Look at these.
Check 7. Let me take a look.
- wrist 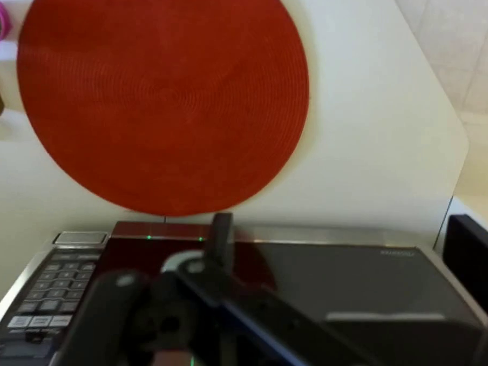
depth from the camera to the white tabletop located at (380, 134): 22.8 in
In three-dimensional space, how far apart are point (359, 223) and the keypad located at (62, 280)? 17.3 in
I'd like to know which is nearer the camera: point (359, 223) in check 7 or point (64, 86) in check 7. point (64, 86) in check 7
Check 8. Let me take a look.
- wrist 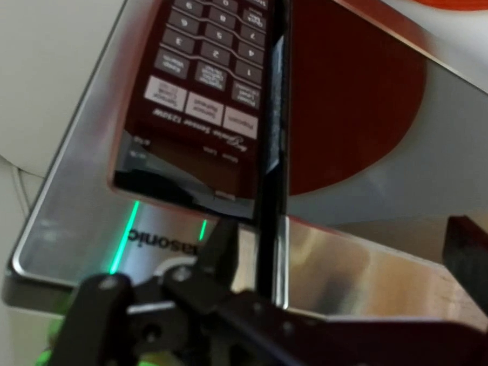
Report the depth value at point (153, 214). 6.5 in
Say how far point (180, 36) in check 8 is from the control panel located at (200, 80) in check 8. 1.2 in
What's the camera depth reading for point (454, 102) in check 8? 11.6 in
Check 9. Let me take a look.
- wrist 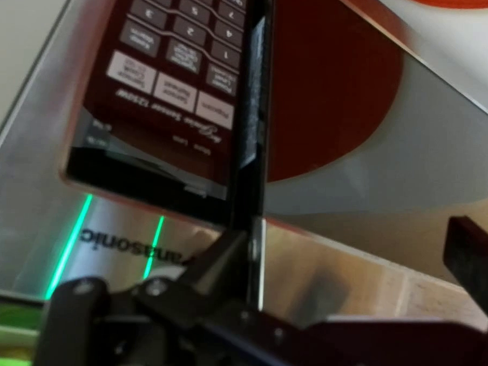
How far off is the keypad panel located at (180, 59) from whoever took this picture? 7.5 in
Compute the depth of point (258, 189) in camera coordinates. 6.7 in
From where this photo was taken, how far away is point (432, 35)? 14.9 in
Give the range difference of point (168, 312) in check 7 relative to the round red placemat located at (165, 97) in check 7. -16.7 in
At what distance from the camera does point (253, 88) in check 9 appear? 7.9 in
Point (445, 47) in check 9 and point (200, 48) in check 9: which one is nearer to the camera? point (200, 48) in check 9
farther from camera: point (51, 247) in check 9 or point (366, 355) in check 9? point (51, 247) in check 9
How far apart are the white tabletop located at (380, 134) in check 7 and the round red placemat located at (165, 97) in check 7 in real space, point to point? 12.3 in
